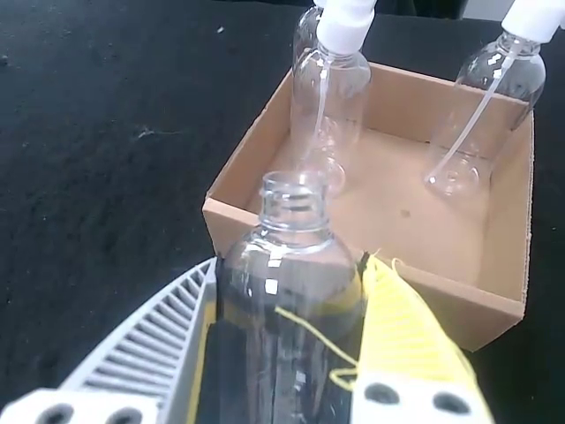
(1) Distance from camera to the surface at 215,147 minus distance to the surface at 390,282: what is it? Report lengths in meters. No need to be exact.
Solution: 0.20 m
(2) If you measured straight from the cardboard box @ 494,309 to the surface at 215,147 with a ruler, what would you get? Report lengths in meters. No need to be exact.
Solution: 0.22 m
(3) How far is the surface at 390,282 located from the surface at 430,28? Report lengths in meters. No need to be exact.
Solution: 0.39 m
(4) What's the as-the-crow-flies distance from the surface at 123,151 to the surface at 366,369? Report lengths in meters. No need to be exact.
Solution: 0.28 m
(5) Distance of the cardboard box @ 494,309 from the lens? Report lengths in meters. No need to be exact.
Solution: 0.18 m
(6) quick check: the surface at 123,151 or the surface at 366,369 closer to cam?
Solution: The surface at 366,369
(7) How far from the camera would you say the surface at 241,261 is? Report lengths in meters. No need to be exact.
Solution: 0.12 m
(8) Tell me the distance from the viewpoint to the surface at 402,393. Report lengths in meters. No need to be exact.
Solution: 0.07 m
